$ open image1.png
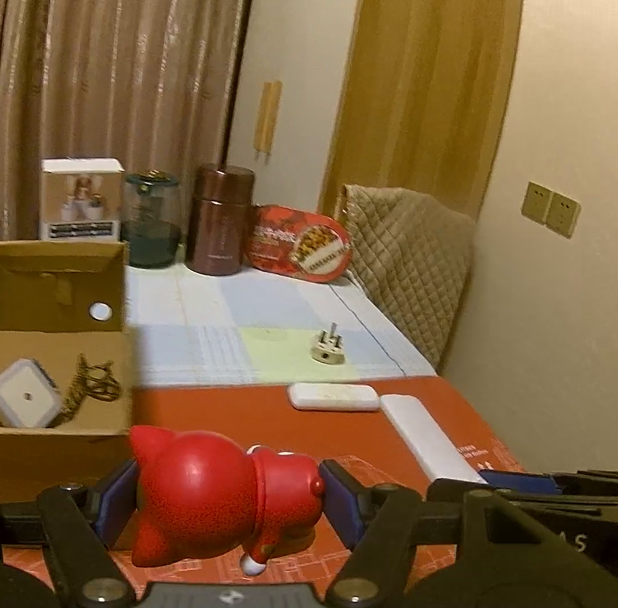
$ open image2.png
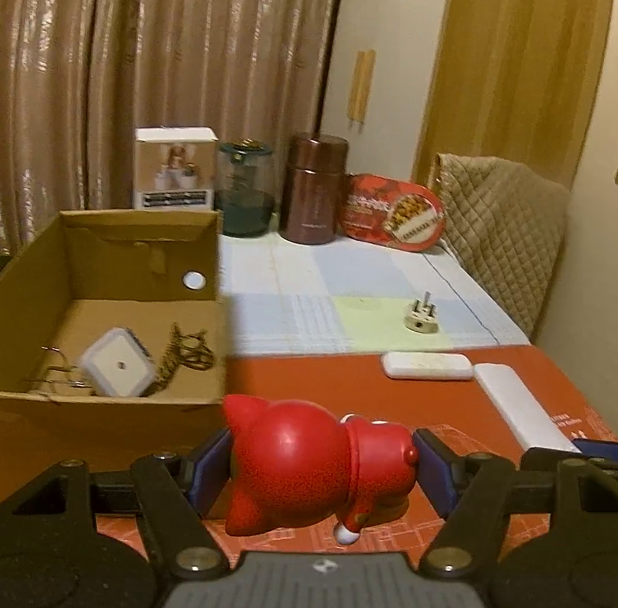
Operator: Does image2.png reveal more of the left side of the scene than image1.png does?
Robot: yes
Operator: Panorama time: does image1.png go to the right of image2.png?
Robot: yes
